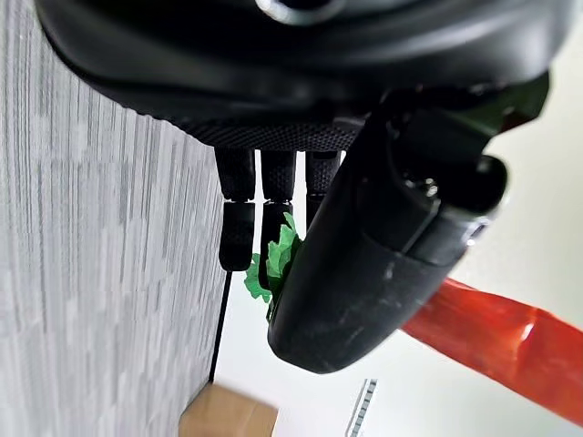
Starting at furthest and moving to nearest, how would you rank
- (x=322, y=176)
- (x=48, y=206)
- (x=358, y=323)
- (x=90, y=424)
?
(x=90, y=424)
(x=48, y=206)
(x=322, y=176)
(x=358, y=323)

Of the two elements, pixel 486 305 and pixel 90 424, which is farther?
pixel 90 424

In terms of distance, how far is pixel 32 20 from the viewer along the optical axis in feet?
1.88

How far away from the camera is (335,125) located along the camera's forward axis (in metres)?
0.06

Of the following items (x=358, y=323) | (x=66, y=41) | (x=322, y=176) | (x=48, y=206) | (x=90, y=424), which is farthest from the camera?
(x=90, y=424)

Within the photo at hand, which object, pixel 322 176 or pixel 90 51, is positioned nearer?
pixel 90 51

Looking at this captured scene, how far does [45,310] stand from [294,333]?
41.16 inches

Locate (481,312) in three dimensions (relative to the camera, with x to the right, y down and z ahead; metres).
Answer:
(0.060, 0.028, 0.095)

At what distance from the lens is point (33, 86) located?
2.024 ft

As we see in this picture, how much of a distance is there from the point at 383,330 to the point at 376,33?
0.06m

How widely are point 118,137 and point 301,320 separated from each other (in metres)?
1.03

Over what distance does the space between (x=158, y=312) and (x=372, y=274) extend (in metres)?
1.48

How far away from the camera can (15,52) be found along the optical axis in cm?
56.4

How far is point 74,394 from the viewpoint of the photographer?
0.96 metres

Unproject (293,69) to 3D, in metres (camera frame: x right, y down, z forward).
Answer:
(-0.002, -0.025, 0.044)

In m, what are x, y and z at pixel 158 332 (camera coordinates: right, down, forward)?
(-0.714, 0.499, 1.351)

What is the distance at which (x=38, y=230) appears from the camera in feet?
2.35

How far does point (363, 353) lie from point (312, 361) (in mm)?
15

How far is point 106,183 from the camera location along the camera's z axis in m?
0.87

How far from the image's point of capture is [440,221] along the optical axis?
49 mm

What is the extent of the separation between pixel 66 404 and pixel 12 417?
0.19m

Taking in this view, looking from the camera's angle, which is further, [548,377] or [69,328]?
[69,328]

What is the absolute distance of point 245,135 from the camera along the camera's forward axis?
84mm
